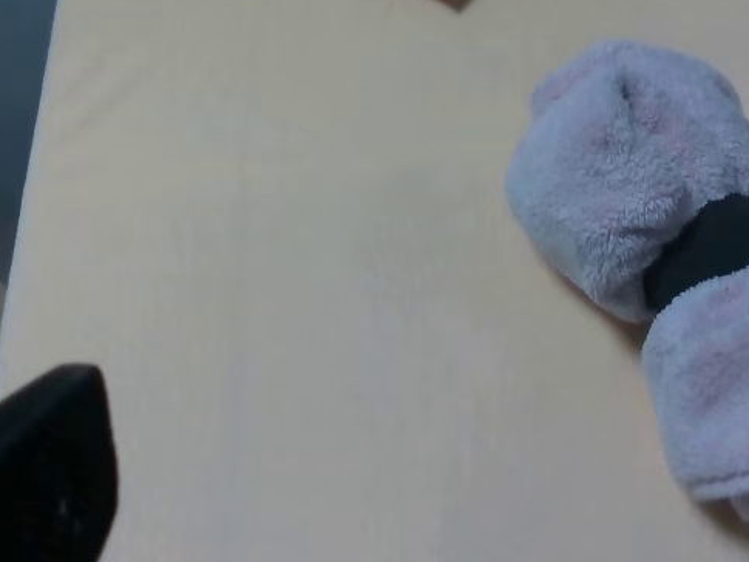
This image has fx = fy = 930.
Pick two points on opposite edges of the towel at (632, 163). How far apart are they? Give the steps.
True size ~ 9.7 cm
Edge pixels: (542, 254), (720, 76)
Size in the image = sqrt((720 - 542)**2 + (254 - 76)**2) = 252 px
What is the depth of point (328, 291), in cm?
39.8
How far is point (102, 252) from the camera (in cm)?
41.9
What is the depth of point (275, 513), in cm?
35.1
